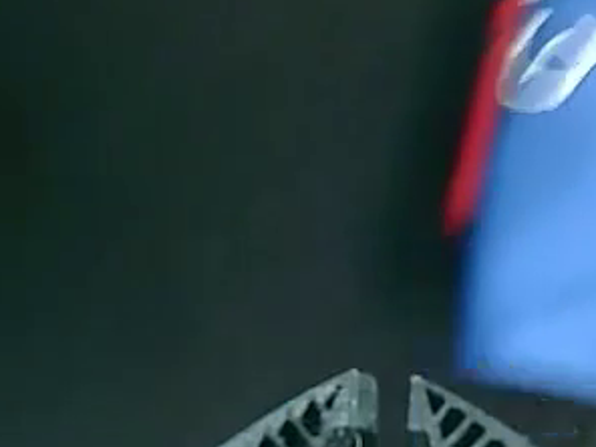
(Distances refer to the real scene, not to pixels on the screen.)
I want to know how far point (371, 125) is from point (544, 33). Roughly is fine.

I'd say 81 mm.

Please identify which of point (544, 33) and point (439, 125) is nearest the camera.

It looks like point (544, 33) is nearer.

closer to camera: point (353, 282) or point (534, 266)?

The nearer one is point (534, 266).

